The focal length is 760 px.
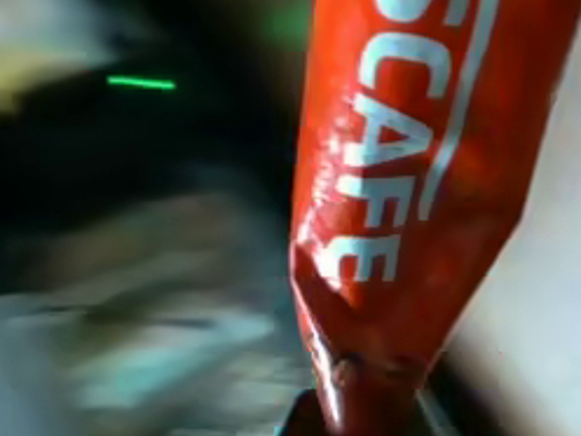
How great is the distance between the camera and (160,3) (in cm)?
30.1

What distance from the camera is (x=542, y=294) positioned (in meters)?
0.184

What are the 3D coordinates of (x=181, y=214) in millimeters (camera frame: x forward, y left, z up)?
(293, 41, 2)

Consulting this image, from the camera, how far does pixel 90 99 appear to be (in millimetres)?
288

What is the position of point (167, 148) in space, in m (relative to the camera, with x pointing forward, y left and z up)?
(0.285, 0.045, 0.026)

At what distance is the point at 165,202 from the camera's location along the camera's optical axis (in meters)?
0.287

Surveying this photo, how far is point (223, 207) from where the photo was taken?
29.0cm

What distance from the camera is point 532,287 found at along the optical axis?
18.6 centimetres

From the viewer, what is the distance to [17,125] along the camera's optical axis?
0.274 m

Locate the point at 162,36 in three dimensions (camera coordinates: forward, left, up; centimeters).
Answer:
(30.1, 5.0, 7.2)

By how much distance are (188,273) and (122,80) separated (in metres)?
0.079

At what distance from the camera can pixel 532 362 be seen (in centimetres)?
19.8

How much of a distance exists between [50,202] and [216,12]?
0.287 ft

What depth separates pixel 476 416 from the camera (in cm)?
23.3

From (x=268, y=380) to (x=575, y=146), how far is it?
184mm
